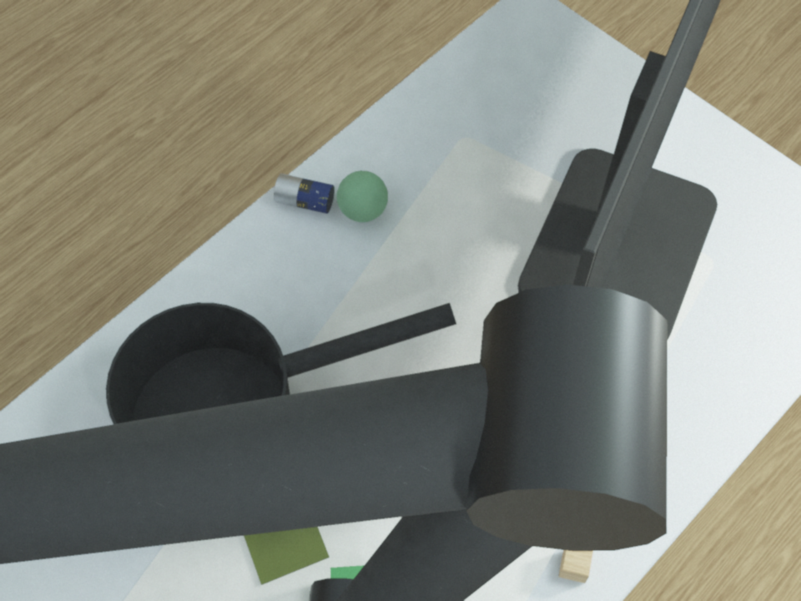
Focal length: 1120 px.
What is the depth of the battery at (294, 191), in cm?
125.3
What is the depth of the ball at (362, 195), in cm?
120.8
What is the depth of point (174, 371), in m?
1.161
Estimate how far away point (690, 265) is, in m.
1.215
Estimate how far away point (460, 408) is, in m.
0.422
